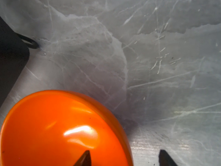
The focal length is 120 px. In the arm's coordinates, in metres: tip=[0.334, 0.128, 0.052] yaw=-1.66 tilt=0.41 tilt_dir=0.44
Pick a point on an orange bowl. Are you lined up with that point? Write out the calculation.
Orange bowl: at (53, 141)
Where the gripper would land: (130, 133)
Error right in the image ≈ -0.076 m
Error up in the image ≈ -0.003 m
Image right, in the arm's axes = (cos(yaw), sin(yaw)) = (cos(-1.66), sin(-1.66)) = (-0.089, -0.996)
Image up, in the arm's axes = (-sin(yaw), cos(yaw)) = (0.996, -0.089)
Move = error right × image right + error up × image up = -0.076 × (-0.089, -0.996) + (-0.003) × (0.996, -0.089) = (0.004, 0.076) m
Target = tip + move = (0.334, 0.128) + (0.004, 0.076) = (0.338, 0.204) m
Length of the move = √(0.004² + 0.076²) = 0.076 m
Lined up (within 0.02 m)? 0.076 ≥ 0.02, so no
